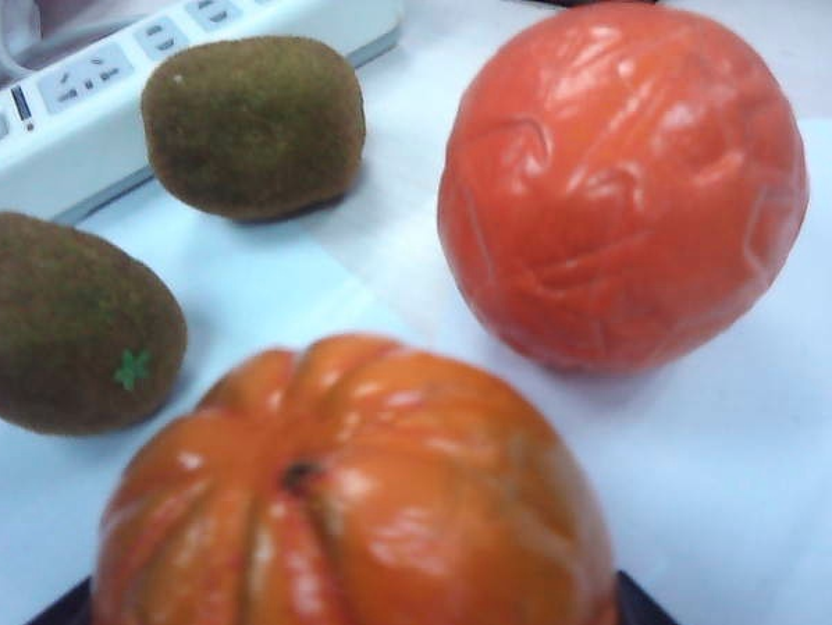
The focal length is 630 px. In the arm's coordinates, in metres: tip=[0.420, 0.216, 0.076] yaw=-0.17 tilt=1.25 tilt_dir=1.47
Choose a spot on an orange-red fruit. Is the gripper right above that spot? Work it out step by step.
Orange-red fruit: at (625, 194)
Spot straight below the gripper: (359, 578)
Gap right in the picture ≈ 0.048 m
Gap up in the picture ≈ 0.052 m
Picture right, in the arm's axes = (cos(yaw), sin(yaw)) = (cos(-0.17), sin(-0.17)) = (0.986, -0.169)
Picture up, in the arm's axes = (-sin(yaw), cos(yaw)) = (0.169, 0.986)
Move = gap right × picture right + gap up × picture up = 0.048 × (0.986, -0.169) + 0.052 × (0.169, 0.986) = (0.056, 0.043) m
New position = tip + move = (0.420, 0.216) + (0.056, 0.043) = (0.476, 0.259) m
Distance to move = √(0.056² + 0.043²) = 0.071 m
Lined up (within 0.02 m)? 0.071 ≥ 0.02, so no
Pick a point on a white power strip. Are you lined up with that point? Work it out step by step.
White power strip: at (56, 139)
Spot straight below the gripper: (359, 578)
Gap right in the picture ≈ -0.125 m
Gap up in the picture ≈ 0.159 m
Picture right, in the arm's axes = (cos(yaw), sin(yaw)) = (cos(-0.17), sin(-0.17)) = (0.986, -0.169)
Picture up, in the arm's axes = (-sin(yaw), cos(yaw)) = (0.169, 0.986)
Move = gap right × picture right + gap up × picture up = -0.125 × (0.986, -0.169) + 0.159 × (0.169, 0.986) = (-0.096, 0.178) m
New position = tip + move = (0.420, 0.216) + (-0.096, 0.178) = (0.324, 0.394) m
Distance to move = √((-0.096)² + 0.178²) = 0.202 m
Lined up (within 0.02 m)? 0.202 ≥ 0.02, so no
